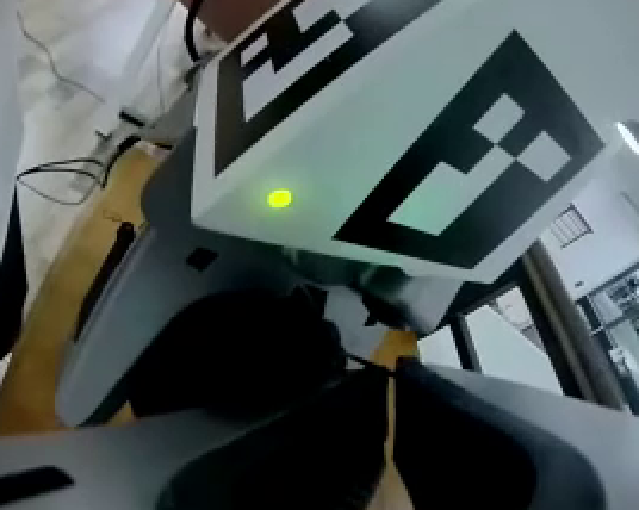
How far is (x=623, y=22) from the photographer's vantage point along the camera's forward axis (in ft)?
8.22

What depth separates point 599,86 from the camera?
147.14 inches

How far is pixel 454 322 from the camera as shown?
734mm

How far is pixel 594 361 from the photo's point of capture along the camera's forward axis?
46.6 cm

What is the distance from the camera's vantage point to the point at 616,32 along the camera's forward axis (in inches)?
106.56

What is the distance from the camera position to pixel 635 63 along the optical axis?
2.83m
